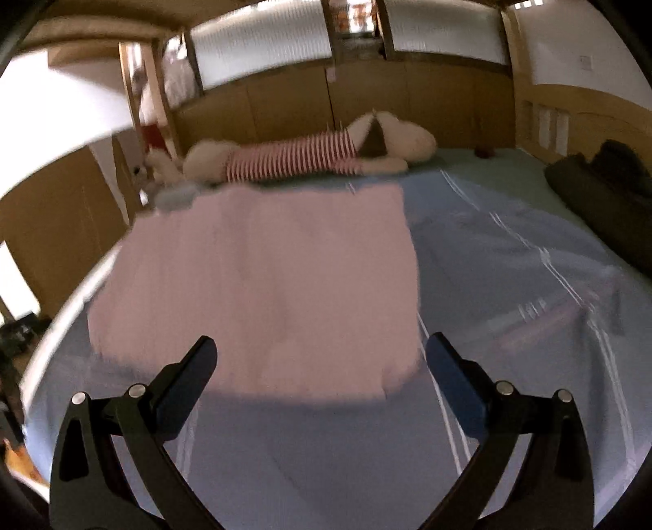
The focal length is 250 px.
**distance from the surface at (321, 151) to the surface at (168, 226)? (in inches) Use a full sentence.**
The 3D distance between the surface at (321, 151) and the surface at (168, 226) comes to 24.8 inches.

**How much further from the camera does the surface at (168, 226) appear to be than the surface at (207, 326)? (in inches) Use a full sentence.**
How much farther the surface at (168, 226) is than the surface at (207, 326) from the camera: 6.7 inches.

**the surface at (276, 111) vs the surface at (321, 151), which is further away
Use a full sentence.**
Of the pair the surface at (276, 111) and the surface at (321, 151), the one farther out is the surface at (276, 111).

